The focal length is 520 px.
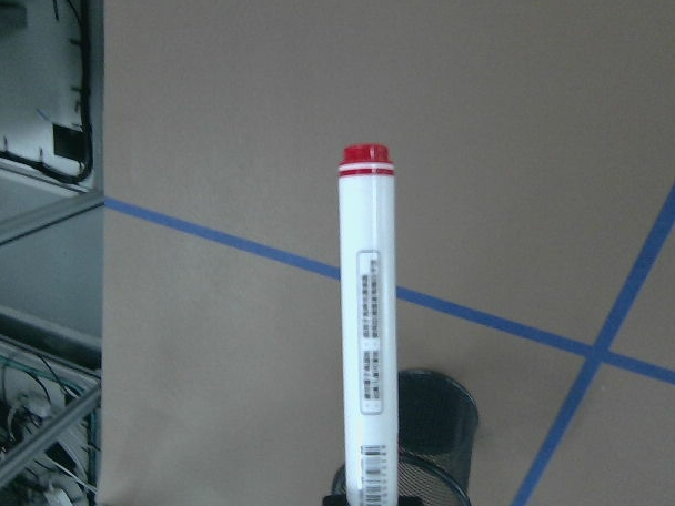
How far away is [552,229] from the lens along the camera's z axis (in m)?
0.332

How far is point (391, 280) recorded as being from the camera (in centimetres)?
12.6

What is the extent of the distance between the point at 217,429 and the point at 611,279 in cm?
36.7

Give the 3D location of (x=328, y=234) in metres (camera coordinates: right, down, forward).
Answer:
(-0.007, -0.014, 0.381)

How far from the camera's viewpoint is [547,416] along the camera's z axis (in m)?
0.384

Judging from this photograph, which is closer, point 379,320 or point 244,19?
point 379,320

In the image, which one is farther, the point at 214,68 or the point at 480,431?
the point at 480,431

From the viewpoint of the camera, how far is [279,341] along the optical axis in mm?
433

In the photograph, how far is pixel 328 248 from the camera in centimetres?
38.6

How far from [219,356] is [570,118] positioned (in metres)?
0.335

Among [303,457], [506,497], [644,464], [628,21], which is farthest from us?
[303,457]

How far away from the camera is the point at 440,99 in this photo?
32.2 cm

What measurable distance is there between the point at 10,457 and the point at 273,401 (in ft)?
1.506

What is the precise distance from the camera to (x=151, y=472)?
0.548 metres

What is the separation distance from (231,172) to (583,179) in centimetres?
24.1

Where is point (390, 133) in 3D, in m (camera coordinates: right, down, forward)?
(0.035, -0.079, 0.339)

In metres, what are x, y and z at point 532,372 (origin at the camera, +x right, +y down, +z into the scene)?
(0.141, 0.087, 0.375)

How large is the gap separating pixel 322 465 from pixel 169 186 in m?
0.282

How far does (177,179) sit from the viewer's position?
40.2 centimetres

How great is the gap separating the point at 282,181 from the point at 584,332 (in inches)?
9.26

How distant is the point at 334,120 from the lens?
0.347 metres

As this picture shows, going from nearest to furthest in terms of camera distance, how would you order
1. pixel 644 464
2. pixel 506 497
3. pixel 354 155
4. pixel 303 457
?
pixel 354 155 < pixel 644 464 < pixel 506 497 < pixel 303 457

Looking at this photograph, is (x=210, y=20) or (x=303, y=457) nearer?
(x=210, y=20)
